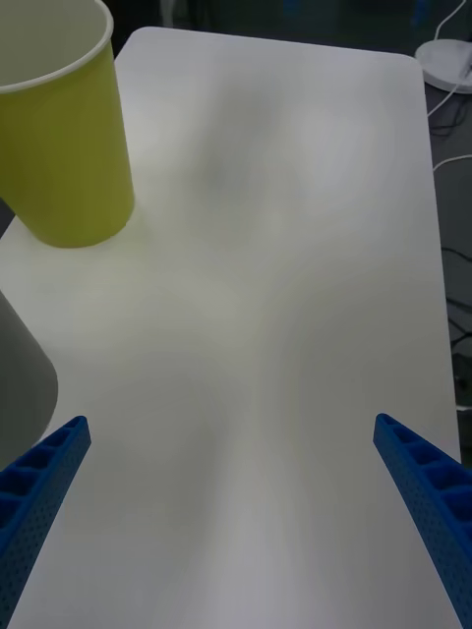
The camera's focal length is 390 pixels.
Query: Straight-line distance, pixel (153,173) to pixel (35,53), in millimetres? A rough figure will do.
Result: 203 mm
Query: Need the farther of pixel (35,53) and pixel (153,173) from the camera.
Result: pixel (153,173)
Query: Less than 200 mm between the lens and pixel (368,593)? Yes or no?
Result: no
